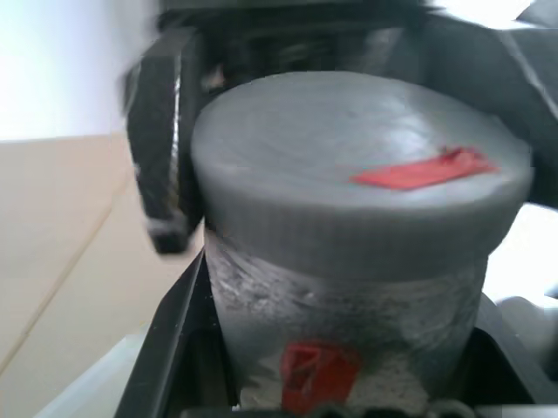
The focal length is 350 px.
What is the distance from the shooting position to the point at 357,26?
0.082m

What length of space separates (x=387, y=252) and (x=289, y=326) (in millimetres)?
20

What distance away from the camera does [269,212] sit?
0.052m

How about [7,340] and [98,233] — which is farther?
[98,233]

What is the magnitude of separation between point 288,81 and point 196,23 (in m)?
0.031

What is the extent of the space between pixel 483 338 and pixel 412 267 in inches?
0.88

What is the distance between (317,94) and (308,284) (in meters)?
0.035

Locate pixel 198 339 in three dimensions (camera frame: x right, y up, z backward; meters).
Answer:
(-0.014, -0.023, -0.060)

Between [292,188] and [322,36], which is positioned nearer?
[292,188]

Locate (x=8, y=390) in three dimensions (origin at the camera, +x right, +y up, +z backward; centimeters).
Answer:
(-20.7, -13.8, -25.8)

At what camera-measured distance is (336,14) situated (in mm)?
80

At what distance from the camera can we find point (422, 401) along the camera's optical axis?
0.205ft

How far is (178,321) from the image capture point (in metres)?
0.061

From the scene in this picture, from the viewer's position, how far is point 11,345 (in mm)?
295

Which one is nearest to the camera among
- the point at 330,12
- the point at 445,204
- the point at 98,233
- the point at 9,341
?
the point at 445,204

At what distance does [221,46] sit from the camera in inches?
3.35

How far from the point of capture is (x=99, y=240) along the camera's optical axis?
1.366 ft

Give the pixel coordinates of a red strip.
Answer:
[423,167]
